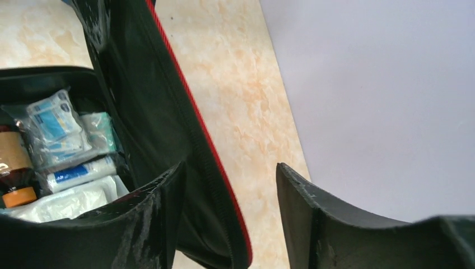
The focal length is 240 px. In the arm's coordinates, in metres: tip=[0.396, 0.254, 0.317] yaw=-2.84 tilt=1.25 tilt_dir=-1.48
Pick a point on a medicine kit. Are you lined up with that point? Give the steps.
Medicine kit: at (116, 190)
Spot straight below the gripper: (137, 198)
Offset right in the picture ≈ -0.037 m
Offset up in the picture ≈ 0.006 m
Picture right, in the arm's axes = (cos(yaw), sin(yaw)) = (cos(-2.84), sin(-2.84)) = (-0.955, -0.297)
Picture up, in the arm's axes = (-sin(yaw), cos(yaw)) = (0.297, -0.955)
Move = offset right × picture right + offset up × picture up = -0.037 × (-0.955, -0.297) + 0.006 × (0.297, -0.955) = (0.037, 0.005) m
New position = tip + move = (0.396, 0.254) + (0.037, 0.005) = (0.433, 0.259) m
Distance to move = √(0.037² + 0.005²) = 0.037 m
Lined up (within 0.02 m)? 0.037 ≥ 0.02, so no
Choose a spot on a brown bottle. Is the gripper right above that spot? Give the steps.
Brown bottle: at (17, 173)
Spot straight below the gripper: (137, 198)
Offset right in the picture ≈ -0.148 m
Offset up in the picture ≈ 0.021 m
Picture right, in the arm's axes = (cos(yaw), sin(yaw)) = (cos(-2.84), sin(-2.84)) = (-0.955, -0.297)
Picture up, in the arm's axes = (-sin(yaw), cos(yaw)) = (0.297, -0.955)
Move = offset right × picture right + offset up × picture up = -0.148 × (-0.955, -0.297) + 0.021 × (0.297, -0.955) = (0.148, 0.024) m
New position = tip + move = (0.396, 0.254) + (0.148, 0.024) = (0.544, 0.278) m
Distance to move = √(0.148² + 0.024²) = 0.150 m
Lined up (within 0.02 m)? 0.150 ≥ 0.02, so no
